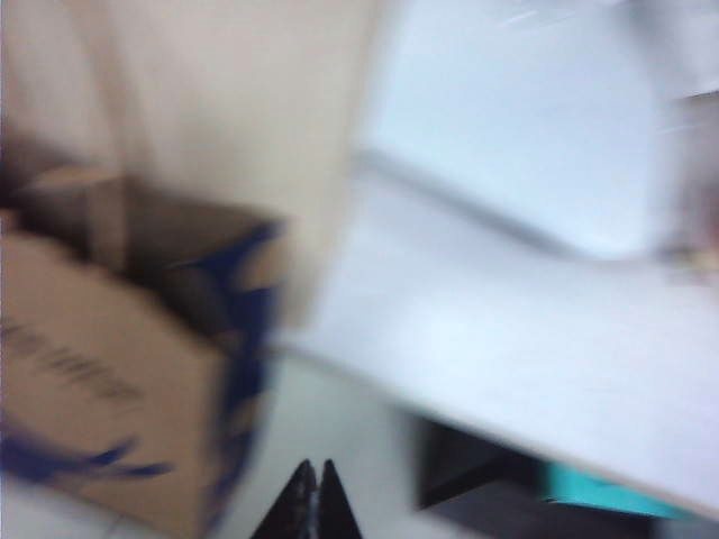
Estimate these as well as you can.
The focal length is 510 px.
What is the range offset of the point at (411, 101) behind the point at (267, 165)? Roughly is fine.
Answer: approx. 19 cm
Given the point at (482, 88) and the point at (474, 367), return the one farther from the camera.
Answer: the point at (482, 88)
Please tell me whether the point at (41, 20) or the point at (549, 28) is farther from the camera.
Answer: the point at (549, 28)
